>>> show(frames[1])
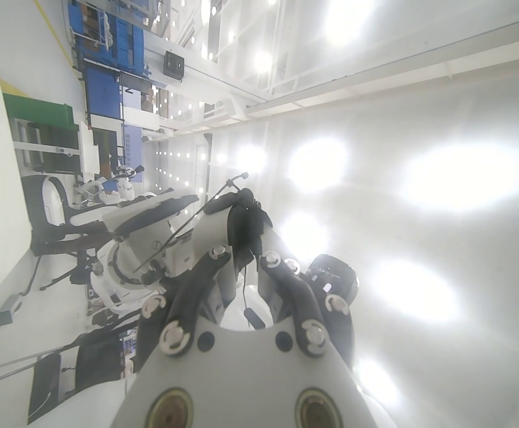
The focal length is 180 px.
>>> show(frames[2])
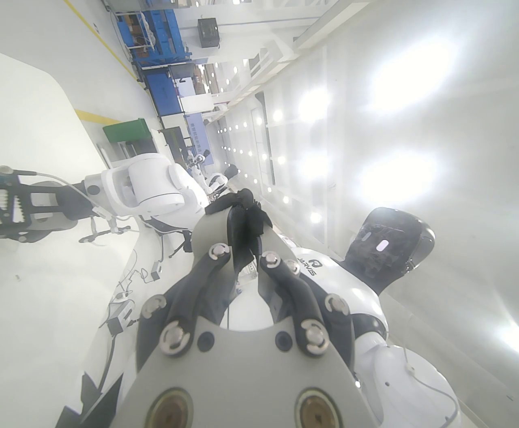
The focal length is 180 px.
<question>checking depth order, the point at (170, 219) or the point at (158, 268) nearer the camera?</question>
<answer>the point at (170, 219)</answer>
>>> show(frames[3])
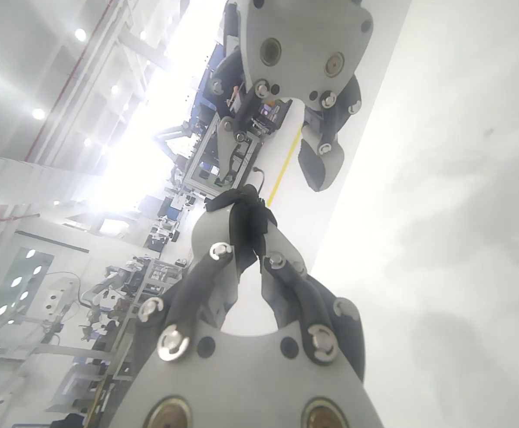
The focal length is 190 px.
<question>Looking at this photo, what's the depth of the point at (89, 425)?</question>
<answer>about 2.41 meters</answer>
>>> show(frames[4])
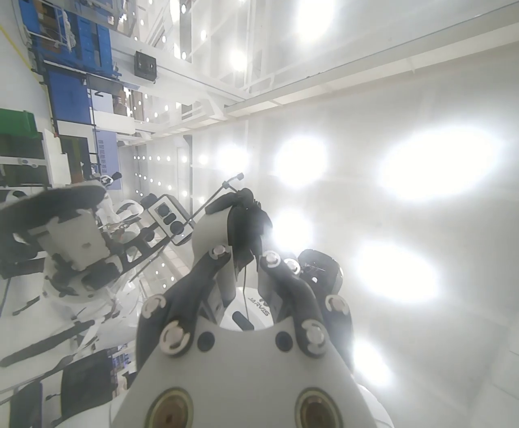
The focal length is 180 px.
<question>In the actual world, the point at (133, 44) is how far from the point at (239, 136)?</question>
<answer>about 1.92 meters</answer>
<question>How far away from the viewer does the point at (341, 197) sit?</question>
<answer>about 2.33 meters</answer>
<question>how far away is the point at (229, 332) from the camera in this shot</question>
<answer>about 0.06 meters</answer>
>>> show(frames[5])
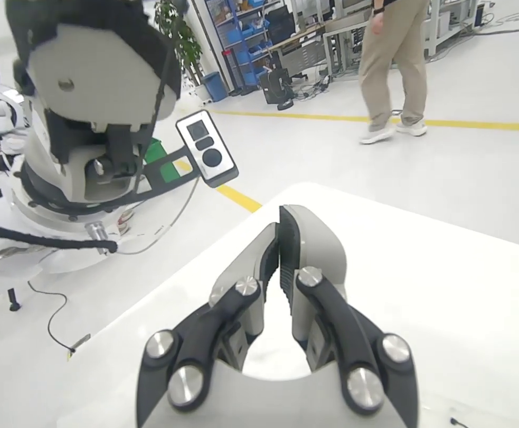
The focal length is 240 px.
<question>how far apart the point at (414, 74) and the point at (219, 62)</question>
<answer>about 3.99 meters</answer>
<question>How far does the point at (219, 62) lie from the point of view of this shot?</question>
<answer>about 4.56 meters</answer>
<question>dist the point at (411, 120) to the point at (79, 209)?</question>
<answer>about 2.14 meters</answer>
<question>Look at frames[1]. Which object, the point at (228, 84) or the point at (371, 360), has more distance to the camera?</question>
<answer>the point at (228, 84)</answer>
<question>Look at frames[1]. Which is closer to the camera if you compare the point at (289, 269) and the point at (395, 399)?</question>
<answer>the point at (289, 269)</answer>
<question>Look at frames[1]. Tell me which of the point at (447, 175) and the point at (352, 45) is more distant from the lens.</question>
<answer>the point at (352, 45)</answer>
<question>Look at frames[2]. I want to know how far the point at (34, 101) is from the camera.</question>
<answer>about 0.45 meters</answer>
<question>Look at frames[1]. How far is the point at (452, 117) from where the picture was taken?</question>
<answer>about 1.71 meters</answer>
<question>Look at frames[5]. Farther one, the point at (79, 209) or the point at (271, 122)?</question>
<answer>the point at (271, 122)</answer>
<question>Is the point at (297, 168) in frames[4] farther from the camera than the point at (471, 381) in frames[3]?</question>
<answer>yes</answer>
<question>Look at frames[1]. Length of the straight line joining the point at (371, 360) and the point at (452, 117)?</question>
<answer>about 2.90 meters</answer>
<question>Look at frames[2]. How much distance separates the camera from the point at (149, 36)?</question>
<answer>about 4.27 meters</answer>
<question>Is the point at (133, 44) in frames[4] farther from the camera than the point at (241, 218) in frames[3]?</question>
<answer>yes</answer>
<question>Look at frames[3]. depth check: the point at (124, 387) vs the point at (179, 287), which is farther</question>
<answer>the point at (124, 387)</answer>
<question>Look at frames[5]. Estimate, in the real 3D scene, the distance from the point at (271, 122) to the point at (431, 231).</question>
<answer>about 3.02 meters</answer>
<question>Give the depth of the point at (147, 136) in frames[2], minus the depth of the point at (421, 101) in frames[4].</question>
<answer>0.48 meters</answer>
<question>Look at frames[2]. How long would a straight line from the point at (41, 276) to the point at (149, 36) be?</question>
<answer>about 6.13 meters</answer>
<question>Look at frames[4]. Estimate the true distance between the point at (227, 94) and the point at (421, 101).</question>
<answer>about 2.49 meters</answer>
